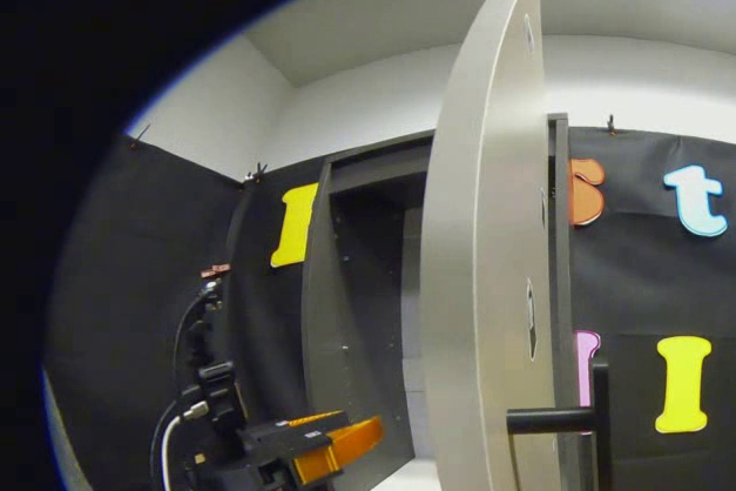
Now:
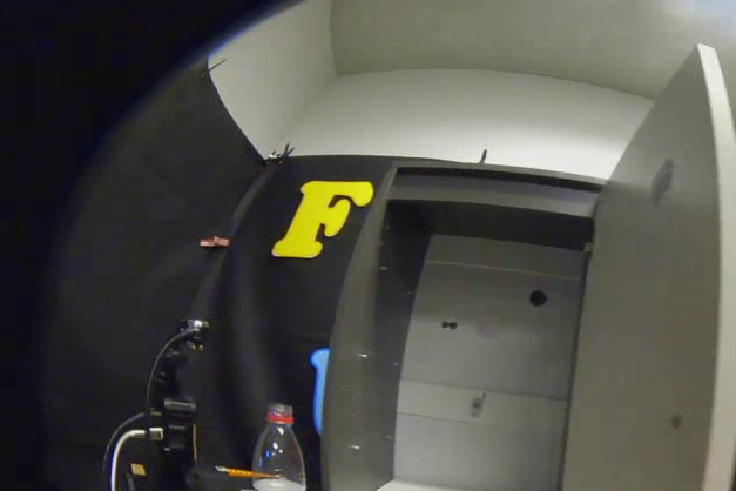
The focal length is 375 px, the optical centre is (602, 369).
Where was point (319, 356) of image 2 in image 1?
hidden
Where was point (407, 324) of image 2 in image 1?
[399, 303]
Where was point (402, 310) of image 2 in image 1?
[389, 291]
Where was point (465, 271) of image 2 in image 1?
hidden
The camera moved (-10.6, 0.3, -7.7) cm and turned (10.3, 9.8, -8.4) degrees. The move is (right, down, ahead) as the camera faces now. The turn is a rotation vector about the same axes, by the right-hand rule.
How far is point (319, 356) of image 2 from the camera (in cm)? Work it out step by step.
Same point in image 1: hidden, so can't triangulate
Estimated depth ~ 71.0 cm
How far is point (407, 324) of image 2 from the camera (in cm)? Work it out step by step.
Same point in image 1: (399, 303)
Lens distortion: too large to triangulate
Estimated depth ~ 69.7 cm
